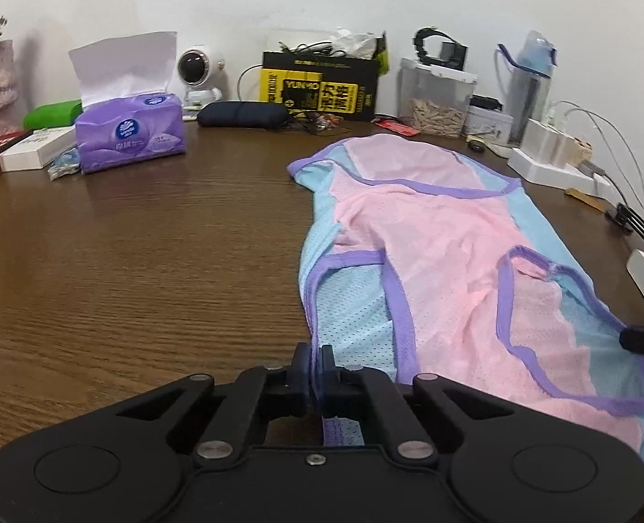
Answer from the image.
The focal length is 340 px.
Input: Distance of the power strip at (550, 159) relative to the purple tissue pack at (130, 133), in centimetres? A rough figure will do. Format: JSON
Output: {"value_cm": 58}
Input: Checking: how far is point (39, 414) from my camera right now, in centimetres? A rough figure will do. Format: JSON
Output: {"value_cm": 12}
Input: Say the depth of point (535, 184). (in centimetres) A rough figure will do. Format: JSON
Output: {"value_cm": 43}
Input: Quick one: the purple tissue pack at (130, 133) or the brown wooden table at (123, 259), which is farther out from the camera? Format: JSON
Output: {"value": "purple tissue pack"}
Input: how much farther is point (495, 70) compared to the power strip at (550, 159)
(in centimetres) A rough figure will do. Format: JSON
Output: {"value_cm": 12}
Input: How far is point (355, 157) from me, looking through this camera, in centimetres? A rough figure will do. Format: JSON
Output: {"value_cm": 38}
